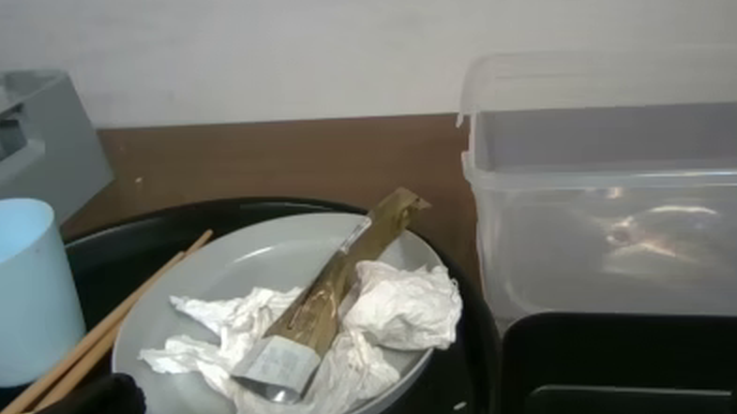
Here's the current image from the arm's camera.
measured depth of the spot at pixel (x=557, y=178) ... 27.5cm.
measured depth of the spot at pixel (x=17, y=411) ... 33.5cm.
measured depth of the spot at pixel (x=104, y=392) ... 9.1cm.
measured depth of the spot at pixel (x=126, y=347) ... 35.1cm.
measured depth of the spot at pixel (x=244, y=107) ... 64.0cm.
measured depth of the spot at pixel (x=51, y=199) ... 50.9cm.
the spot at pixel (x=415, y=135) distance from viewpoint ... 57.3cm.
